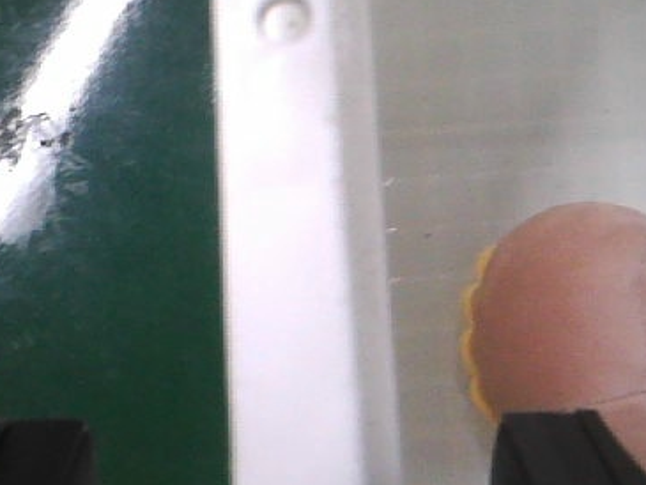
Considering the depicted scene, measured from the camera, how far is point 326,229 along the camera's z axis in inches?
3.71

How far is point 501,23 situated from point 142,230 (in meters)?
0.152

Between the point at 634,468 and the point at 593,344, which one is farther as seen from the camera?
the point at 593,344

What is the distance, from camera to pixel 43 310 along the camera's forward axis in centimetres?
31.4

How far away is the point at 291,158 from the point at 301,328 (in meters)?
0.019

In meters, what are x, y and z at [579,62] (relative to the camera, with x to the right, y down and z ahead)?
(0.092, -0.065, 0.323)

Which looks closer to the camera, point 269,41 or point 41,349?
point 269,41

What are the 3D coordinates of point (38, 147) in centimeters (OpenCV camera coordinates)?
(-10.8, -3.6, 32.8)

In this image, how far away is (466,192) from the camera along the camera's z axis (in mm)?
312

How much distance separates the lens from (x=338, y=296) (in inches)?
3.66

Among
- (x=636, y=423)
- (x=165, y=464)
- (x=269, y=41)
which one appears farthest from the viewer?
(x=165, y=464)

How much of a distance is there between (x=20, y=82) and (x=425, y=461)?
20.6cm

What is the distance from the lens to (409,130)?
0.316m

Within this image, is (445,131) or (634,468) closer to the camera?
(634,468)

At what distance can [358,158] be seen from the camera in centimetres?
10.5

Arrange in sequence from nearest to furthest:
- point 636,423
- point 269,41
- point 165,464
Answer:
point 269,41
point 636,423
point 165,464

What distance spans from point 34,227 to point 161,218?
0.048 metres

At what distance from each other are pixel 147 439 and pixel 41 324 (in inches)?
2.25

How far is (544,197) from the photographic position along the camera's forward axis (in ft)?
1.023

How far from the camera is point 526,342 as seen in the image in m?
0.248

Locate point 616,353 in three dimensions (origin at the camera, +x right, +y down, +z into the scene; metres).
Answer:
(0.077, 0.029, 0.234)

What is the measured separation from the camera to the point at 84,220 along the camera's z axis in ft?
1.053
